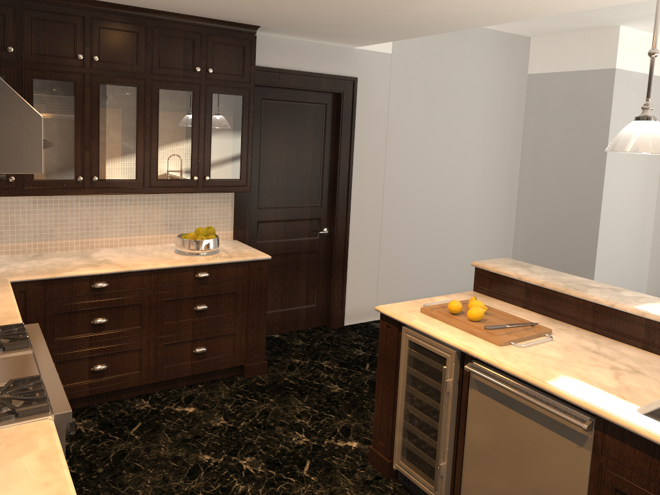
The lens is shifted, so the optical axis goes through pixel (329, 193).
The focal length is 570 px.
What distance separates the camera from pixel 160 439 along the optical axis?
3319 mm

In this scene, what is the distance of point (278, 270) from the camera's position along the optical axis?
16.6 feet

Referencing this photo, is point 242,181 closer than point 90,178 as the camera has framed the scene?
No

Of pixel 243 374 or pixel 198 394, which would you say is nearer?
pixel 198 394

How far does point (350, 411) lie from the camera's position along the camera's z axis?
3770mm

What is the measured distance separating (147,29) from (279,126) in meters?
1.43

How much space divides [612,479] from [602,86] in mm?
4559

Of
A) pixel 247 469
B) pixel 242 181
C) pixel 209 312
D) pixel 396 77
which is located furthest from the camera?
pixel 396 77

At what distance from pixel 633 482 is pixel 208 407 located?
8.48 ft

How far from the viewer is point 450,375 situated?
8.64ft

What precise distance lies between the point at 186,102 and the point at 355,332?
2613 millimetres

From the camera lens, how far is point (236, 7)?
11.9 feet

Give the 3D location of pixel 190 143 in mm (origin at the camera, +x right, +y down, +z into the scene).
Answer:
(-1003, -362, 4090)

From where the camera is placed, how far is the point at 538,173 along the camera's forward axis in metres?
6.33

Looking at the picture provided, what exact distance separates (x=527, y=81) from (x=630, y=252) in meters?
2.17

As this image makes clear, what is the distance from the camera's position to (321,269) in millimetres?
5301

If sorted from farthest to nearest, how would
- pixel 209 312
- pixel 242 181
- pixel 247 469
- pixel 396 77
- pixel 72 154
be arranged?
pixel 396 77
pixel 242 181
pixel 209 312
pixel 72 154
pixel 247 469

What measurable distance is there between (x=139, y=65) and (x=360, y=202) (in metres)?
2.39

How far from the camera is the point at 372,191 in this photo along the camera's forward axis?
5.43 meters

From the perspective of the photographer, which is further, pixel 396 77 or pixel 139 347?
pixel 396 77

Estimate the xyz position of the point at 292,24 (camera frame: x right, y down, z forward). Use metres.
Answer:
(-0.27, -1.23, 4.13)

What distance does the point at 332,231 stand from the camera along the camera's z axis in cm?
526

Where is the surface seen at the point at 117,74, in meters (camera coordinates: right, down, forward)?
(-1.40, -0.79, 3.76)
